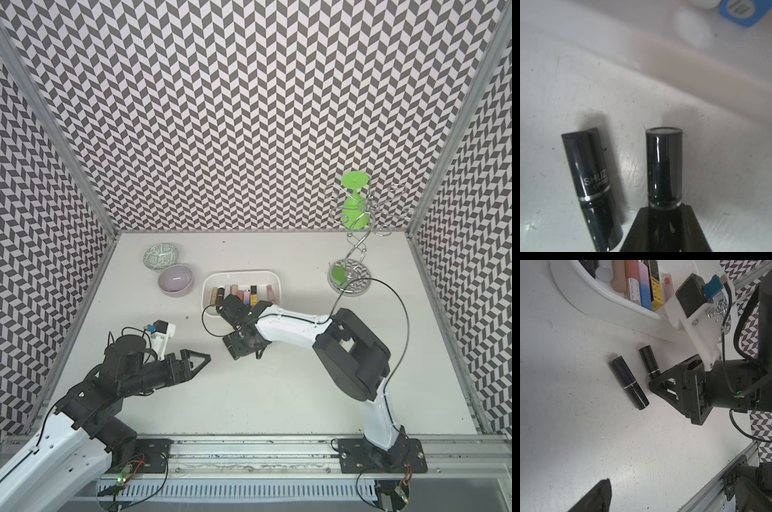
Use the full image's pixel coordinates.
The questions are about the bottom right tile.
Question: What lateral offset separates the round black lipstick at [649, 361] from the gripper's fingertips (m)?
Answer: left: 0.028 m

Question: In the wrist-mounted camera's frame, is an up or a down shift needed to point at the round black lipstick at [649, 361]?
Answer: up

Question: Would the gripper still be short of the round black lipstick at [649, 361] after advancing 0.1 m in the direction it points? Yes or no?
Answer: yes

